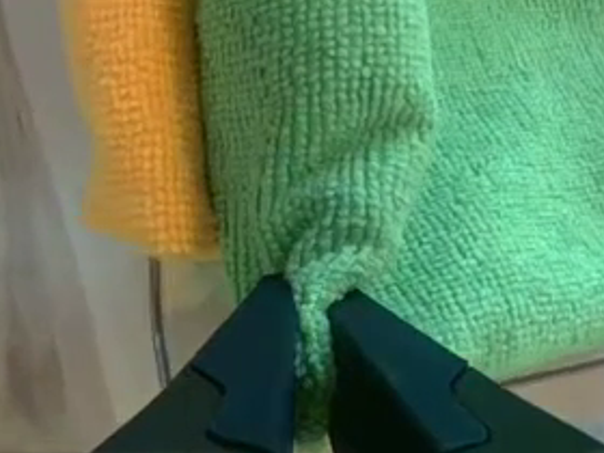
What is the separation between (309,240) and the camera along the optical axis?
0.106 meters

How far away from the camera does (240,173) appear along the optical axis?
0.114 meters

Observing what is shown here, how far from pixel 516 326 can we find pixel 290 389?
7.8 cm

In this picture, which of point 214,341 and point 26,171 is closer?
point 214,341

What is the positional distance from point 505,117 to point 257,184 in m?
0.074

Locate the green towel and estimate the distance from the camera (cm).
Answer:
(475, 83), 16.1 cm

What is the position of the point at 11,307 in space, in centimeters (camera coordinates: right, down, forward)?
(-9.4, 2.6, 22.2)

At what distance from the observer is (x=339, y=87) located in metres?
0.111

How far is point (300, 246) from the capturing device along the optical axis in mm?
106

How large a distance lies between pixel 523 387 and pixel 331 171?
15.3cm

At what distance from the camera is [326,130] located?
0.111 m

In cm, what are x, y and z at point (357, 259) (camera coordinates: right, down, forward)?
(0.8, 0.5, 10.6)

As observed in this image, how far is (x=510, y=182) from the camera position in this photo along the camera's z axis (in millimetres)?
153

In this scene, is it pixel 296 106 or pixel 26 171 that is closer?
pixel 296 106

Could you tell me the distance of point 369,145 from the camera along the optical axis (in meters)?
0.113

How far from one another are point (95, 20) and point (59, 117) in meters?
0.116

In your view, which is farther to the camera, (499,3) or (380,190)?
(499,3)

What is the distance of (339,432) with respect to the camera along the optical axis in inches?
3.80
